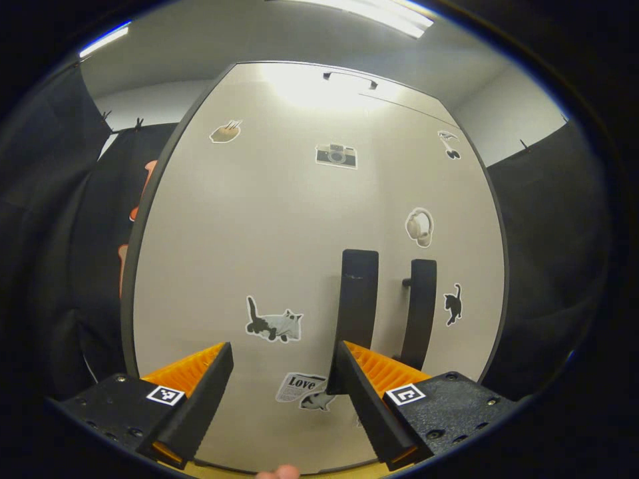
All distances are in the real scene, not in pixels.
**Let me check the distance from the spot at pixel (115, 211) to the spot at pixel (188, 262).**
around 72.7 centimeters

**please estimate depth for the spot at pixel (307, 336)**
around 17.1 centimeters

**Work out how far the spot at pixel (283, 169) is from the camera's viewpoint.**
around 21.2 centimeters

